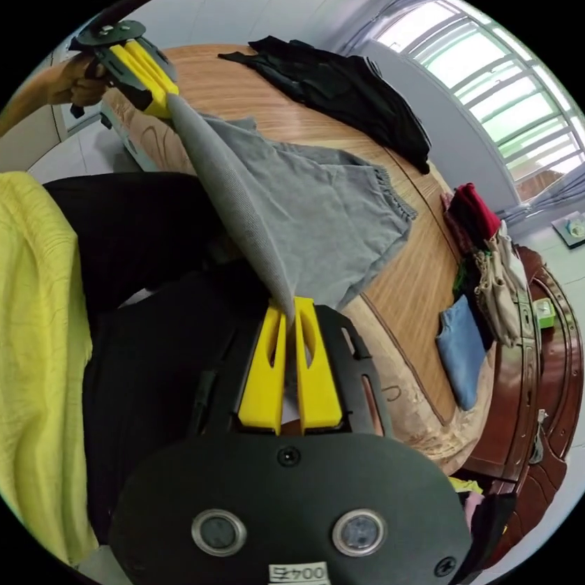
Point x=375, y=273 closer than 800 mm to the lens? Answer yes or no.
yes
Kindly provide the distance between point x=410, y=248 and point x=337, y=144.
I get 390 mm.
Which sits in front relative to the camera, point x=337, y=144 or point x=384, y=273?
Should be point x=384, y=273.
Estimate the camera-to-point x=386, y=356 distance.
349 mm or so.
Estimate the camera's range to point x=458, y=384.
That's 435 mm.
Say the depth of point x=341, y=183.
391 mm.
